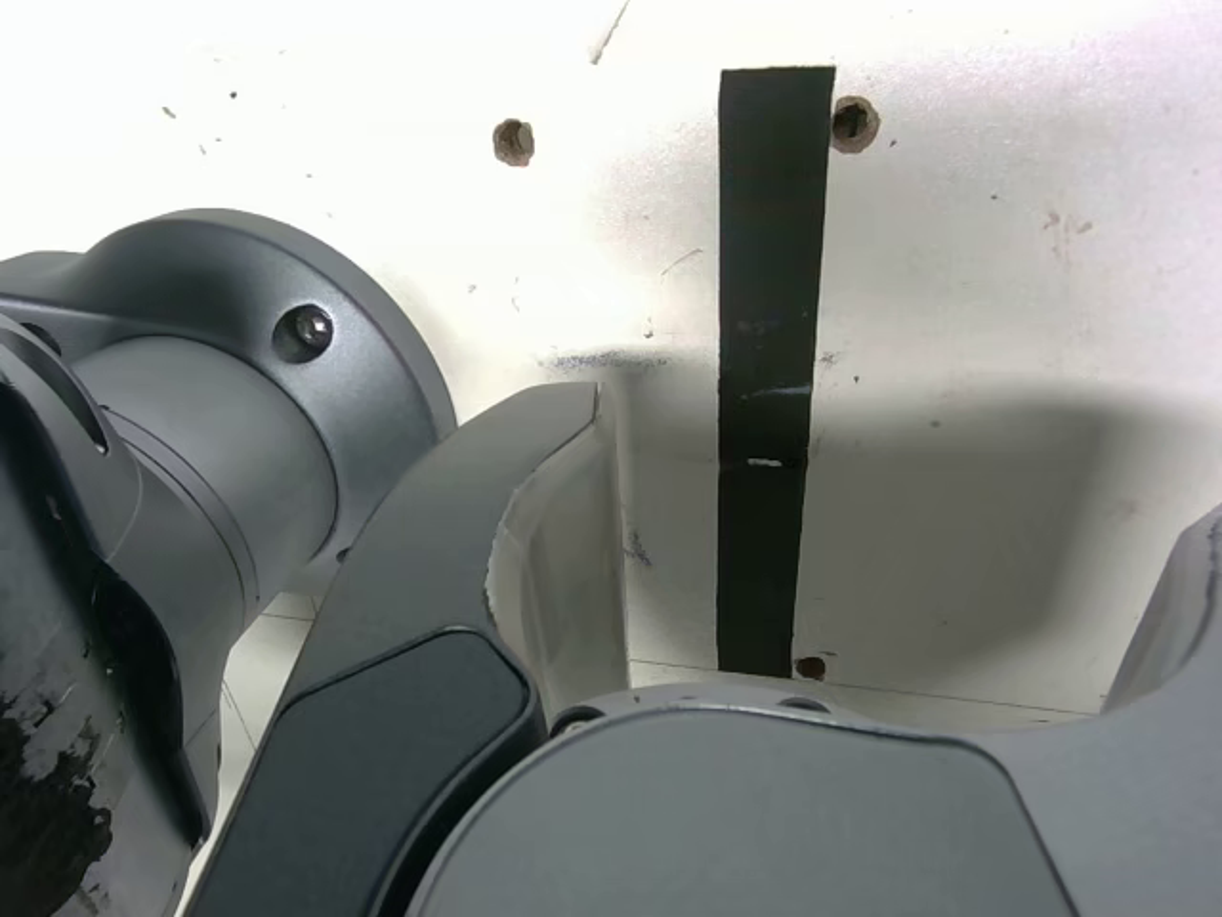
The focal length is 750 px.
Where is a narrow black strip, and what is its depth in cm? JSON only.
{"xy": [774, 113], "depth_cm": 13.5}
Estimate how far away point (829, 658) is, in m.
0.198
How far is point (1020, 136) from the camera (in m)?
0.129
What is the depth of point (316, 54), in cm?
14.6
